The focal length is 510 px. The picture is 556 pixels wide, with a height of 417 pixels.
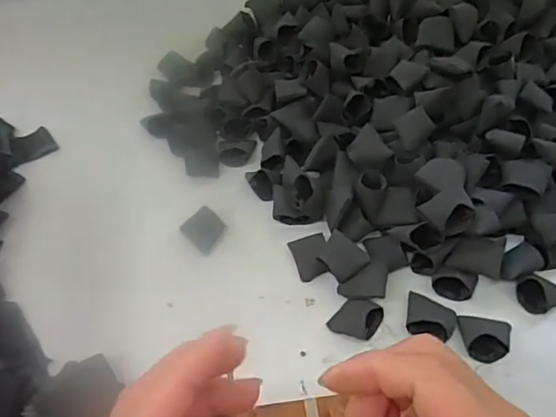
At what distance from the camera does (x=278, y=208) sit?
50.9 centimetres

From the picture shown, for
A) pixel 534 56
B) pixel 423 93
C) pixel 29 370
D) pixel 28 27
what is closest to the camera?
pixel 29 370

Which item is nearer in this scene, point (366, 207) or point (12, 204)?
point (366, 207)

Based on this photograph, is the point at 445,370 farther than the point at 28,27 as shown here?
No

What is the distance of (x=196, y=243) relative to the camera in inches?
19.84

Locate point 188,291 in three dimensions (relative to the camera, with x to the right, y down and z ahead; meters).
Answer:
(-0.083, 0.077, 0.473)

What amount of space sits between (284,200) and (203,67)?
0.790 ft

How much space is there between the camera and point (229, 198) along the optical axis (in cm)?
53.3

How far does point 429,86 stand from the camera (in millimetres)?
545

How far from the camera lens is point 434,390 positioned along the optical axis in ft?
0.57

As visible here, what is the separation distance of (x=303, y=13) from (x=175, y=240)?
1.141 feet

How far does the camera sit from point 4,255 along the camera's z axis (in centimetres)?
49.9

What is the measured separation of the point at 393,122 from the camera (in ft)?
1.74

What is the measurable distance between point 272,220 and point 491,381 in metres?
0.24

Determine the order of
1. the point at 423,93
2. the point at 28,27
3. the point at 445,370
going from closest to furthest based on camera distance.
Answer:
the point at 445,370 < the point at 423,93 < the point at 28,27

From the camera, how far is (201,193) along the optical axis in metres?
0.54

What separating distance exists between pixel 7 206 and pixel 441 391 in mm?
503

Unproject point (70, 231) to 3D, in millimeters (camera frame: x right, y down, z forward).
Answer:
(-210, 23, 520)

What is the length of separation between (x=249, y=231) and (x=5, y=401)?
0.25 m

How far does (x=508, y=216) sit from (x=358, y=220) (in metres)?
0.14

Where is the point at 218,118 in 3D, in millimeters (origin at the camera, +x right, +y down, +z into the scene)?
(-69, -105, 595)

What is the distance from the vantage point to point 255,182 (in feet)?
1.73

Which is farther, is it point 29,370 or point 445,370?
point 29,370
